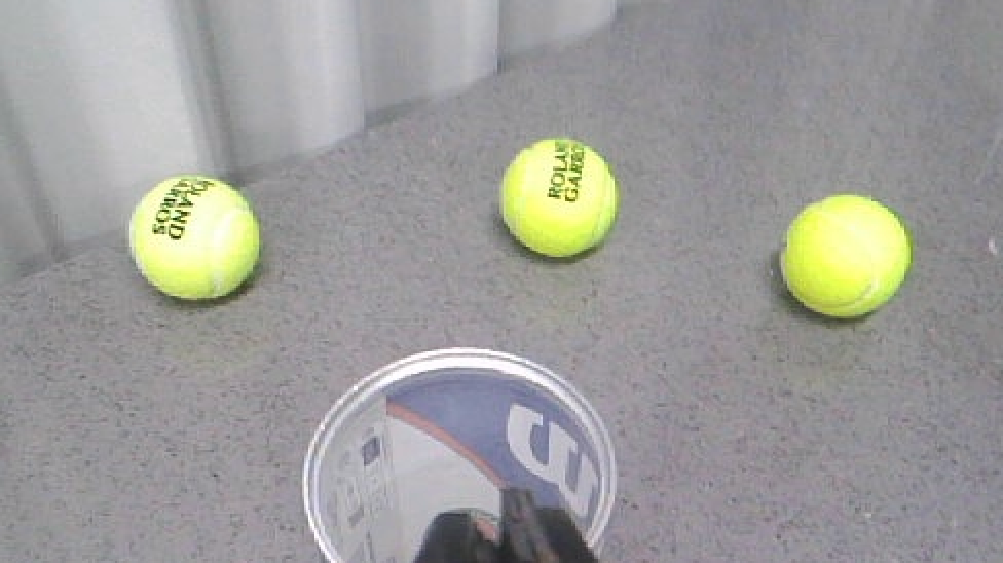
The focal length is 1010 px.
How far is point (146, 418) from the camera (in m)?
0.505
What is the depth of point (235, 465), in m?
0.487
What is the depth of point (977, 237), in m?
0.625
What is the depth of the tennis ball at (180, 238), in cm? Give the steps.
True span ≈ 6.5 cm
Edges: (129, 244), (258, 230)
Span in the image = √((258 − 129)² + (244 − 230)²) = 130 px
Distance from the camera = focal length × true span ÷ span in the image = 1010 × 6.5 ÷ 130 = 50.5 cm
